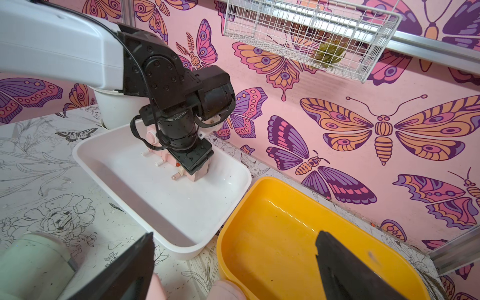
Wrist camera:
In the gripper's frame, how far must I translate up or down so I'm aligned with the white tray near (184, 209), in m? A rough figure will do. 0.20 m down
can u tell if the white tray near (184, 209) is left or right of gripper left
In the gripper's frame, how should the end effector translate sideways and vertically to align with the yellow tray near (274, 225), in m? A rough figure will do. 0.09 m to the right; 0.25 m down
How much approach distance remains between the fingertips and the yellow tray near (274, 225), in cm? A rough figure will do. about 22 cm
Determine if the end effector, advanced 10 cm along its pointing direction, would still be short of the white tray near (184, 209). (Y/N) Y
